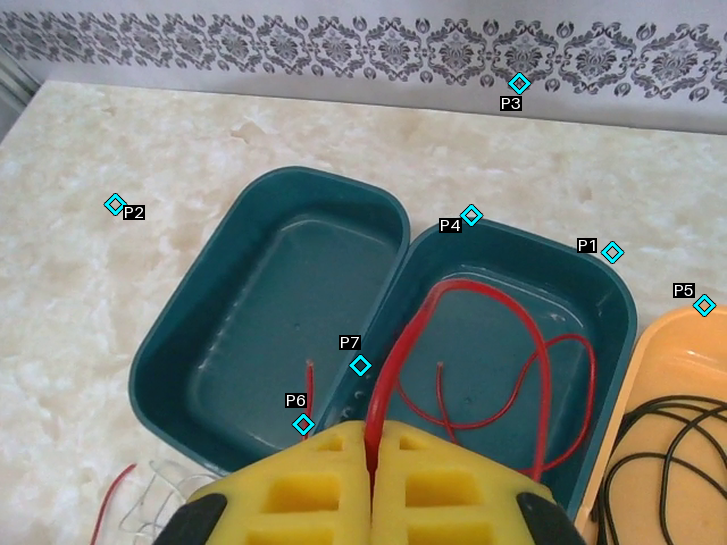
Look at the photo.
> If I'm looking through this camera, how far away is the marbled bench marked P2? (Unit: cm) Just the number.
51.3
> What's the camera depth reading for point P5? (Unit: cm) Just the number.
28.4
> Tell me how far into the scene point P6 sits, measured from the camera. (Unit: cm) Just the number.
36.3
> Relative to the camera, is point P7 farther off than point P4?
No.
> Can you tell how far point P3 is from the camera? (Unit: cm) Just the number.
42.1
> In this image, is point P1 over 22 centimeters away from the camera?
Yes.
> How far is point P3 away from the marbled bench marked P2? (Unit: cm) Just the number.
45.6
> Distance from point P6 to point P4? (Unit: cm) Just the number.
23.9
